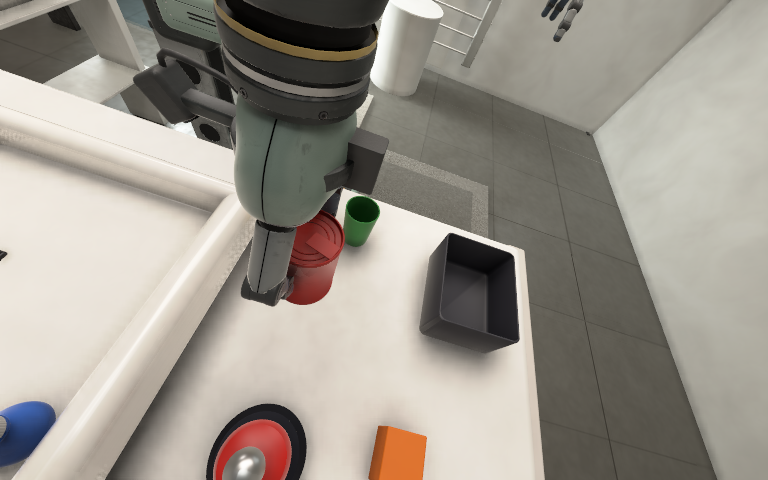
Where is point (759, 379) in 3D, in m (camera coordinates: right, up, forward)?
(1.819, -0.676, 1.365)

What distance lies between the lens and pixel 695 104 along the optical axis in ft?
6.87

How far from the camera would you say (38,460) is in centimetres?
20.9

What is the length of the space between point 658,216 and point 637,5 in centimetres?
166.8

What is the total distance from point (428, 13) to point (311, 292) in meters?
2.52

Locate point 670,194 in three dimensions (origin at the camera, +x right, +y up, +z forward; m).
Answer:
(2.091, 0.332, 2.057)

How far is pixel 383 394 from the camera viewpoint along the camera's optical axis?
14.96 inches

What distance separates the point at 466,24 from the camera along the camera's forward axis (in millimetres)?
2533

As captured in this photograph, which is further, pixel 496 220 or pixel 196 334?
pixel 496 220

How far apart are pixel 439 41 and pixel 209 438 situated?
3.25 metres

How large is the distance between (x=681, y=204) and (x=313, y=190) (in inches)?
110.14

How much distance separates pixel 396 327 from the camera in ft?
1.42

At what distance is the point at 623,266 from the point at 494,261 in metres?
2.21

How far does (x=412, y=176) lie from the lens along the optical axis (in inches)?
76.71

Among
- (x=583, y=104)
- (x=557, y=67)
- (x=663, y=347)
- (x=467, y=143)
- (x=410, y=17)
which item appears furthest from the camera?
(x=583, y=104)

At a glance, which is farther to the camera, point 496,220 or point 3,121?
point 496,220

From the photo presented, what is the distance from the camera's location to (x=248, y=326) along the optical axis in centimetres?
38.2

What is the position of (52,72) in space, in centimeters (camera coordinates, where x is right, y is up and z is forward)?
(-196.3, 99.2, 166.8)

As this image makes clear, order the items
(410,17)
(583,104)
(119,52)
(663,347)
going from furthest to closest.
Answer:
(583,104) > (410,17) > (663,347) > (119,52)

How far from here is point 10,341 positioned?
27.6 cm

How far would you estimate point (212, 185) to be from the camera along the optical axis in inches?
14.51

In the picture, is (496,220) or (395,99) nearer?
(496,220)

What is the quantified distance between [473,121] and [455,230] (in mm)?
2379
